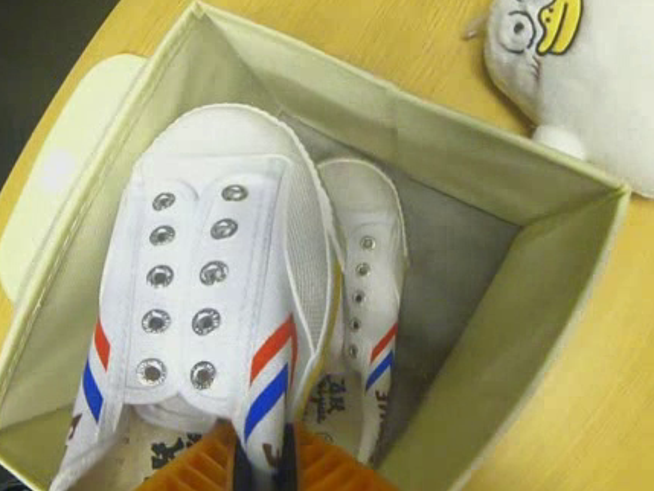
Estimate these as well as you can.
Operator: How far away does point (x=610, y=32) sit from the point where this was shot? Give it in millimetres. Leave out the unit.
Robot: 217
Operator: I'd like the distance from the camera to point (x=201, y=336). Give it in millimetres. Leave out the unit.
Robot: 135
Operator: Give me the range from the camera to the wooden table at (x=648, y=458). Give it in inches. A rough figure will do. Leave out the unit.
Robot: 12
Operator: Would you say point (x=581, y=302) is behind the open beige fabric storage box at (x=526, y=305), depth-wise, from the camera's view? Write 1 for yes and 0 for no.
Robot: 0
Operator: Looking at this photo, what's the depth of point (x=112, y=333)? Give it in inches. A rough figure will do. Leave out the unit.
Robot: 5
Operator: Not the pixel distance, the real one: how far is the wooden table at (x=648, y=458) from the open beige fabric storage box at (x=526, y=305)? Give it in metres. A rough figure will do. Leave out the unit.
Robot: 0.24
